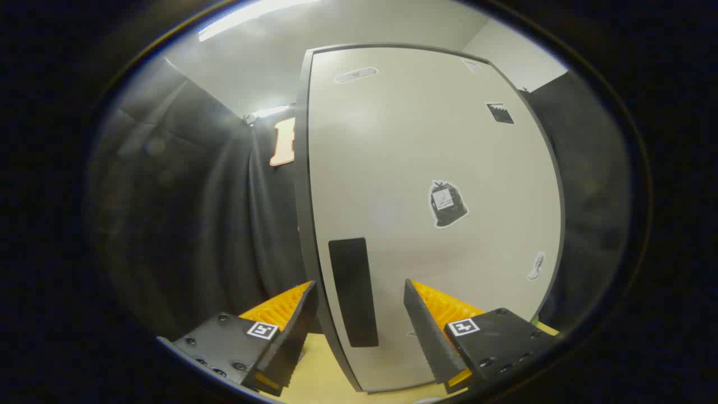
Tell me how far into the scene the spot at (301, 133) sits, measured from the camera. Measure in m. Number only. 0.180
In this image, which is closer: the spot at (280, 110) or the spot at (409, 248)? spot at (409, 248)
What's the z-distance of the spot at (480, 90) from the camera? Measure in m. Number only. 0.155
how far the spot at (401, 269) from the spot at (496, 128)
Measure in m. Number only. 0.209
